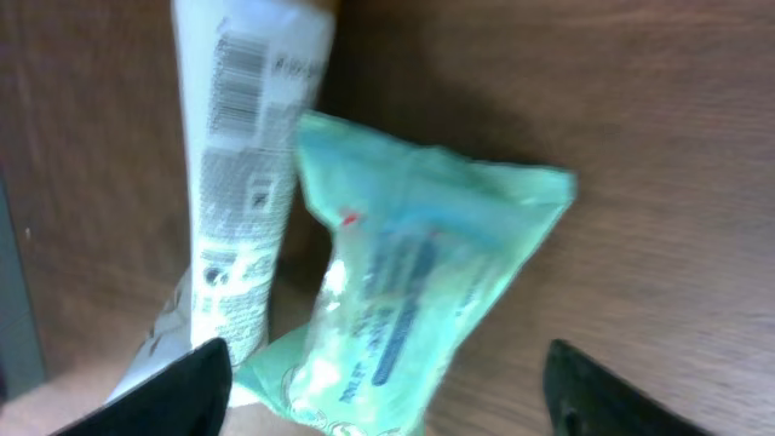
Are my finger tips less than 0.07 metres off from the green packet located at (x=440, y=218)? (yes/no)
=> Yes
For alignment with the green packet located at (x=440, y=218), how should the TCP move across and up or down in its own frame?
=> 0.016 metres to the right, then 0.023 metres up
